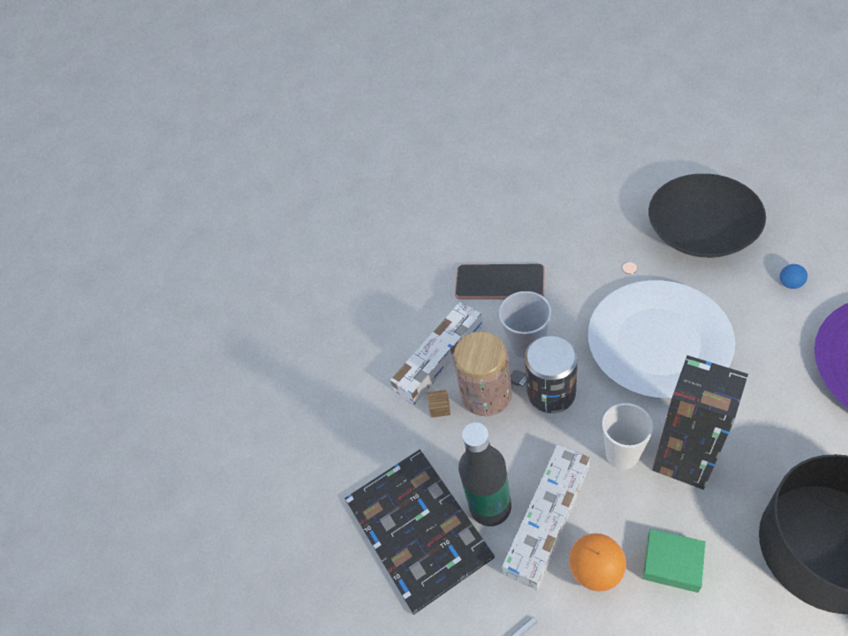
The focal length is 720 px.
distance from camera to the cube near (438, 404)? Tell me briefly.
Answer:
Estimated at 109.0 centimeters.
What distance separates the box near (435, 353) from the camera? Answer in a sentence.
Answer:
Its depth is about 113.5 centimeters.
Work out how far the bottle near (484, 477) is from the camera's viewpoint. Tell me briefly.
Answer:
Roughly 87.7 centimeters.
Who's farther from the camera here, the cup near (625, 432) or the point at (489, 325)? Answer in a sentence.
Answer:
I'd go with the point at (489, 325).
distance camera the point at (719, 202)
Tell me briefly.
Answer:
About 125.2 centimeters.
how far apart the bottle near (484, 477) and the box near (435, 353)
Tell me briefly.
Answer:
Around 29.8 centimeters.
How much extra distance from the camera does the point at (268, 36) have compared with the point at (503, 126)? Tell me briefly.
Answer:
Just about 32.0 centimeters.
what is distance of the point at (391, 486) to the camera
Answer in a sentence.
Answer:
It's roughly 104.6 centimeters from the lens.
